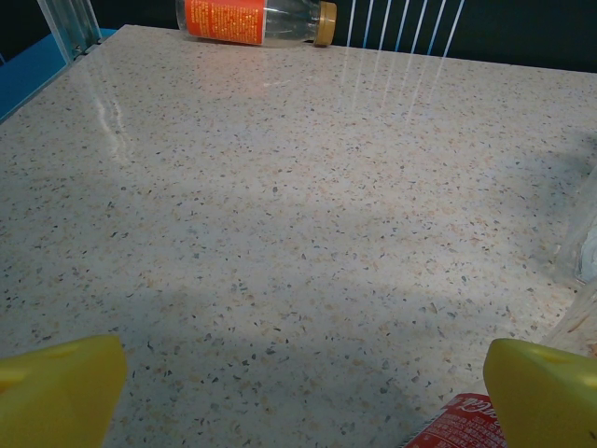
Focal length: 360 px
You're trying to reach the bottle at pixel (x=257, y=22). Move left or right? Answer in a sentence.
For alignment with the bottle at pixel (x=257, y=22), the direction of travel is left.
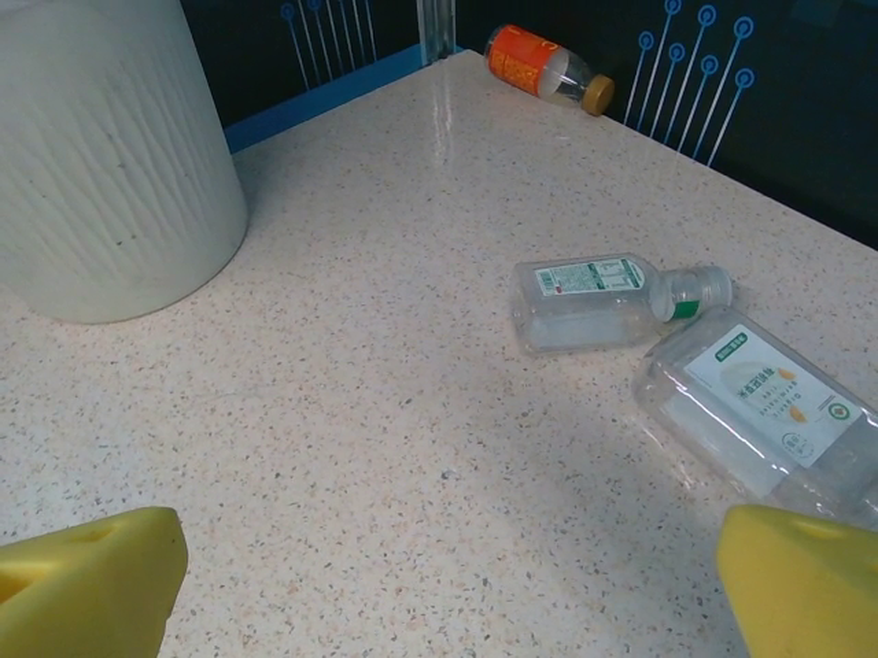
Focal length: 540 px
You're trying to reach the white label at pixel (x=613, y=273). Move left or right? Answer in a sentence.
For alignment with the white label at pixel (x=613, y=273), the direction of travel is right.
